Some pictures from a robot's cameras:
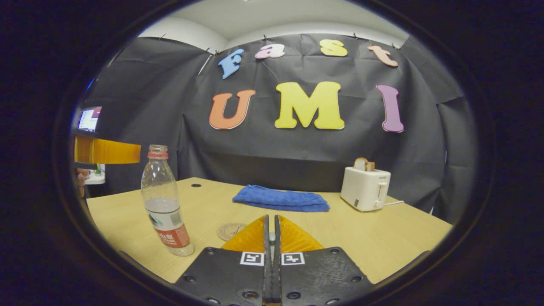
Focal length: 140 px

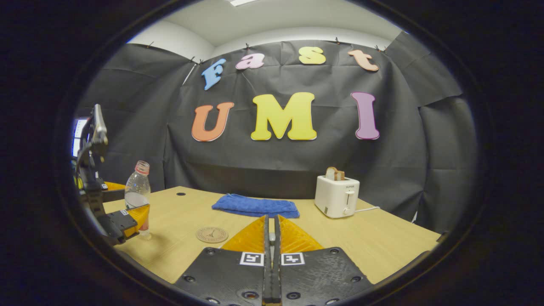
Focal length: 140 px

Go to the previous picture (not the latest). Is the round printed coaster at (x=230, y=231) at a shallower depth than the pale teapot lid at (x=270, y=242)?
no

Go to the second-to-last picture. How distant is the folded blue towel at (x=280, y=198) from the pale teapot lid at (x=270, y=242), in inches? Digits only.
16.6

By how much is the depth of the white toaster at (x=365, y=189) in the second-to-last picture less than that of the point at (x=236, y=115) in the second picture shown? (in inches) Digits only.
15.9

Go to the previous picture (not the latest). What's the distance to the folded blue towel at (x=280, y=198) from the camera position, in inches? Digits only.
19.5

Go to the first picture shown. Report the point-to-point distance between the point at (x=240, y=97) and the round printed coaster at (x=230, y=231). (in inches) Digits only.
32.4

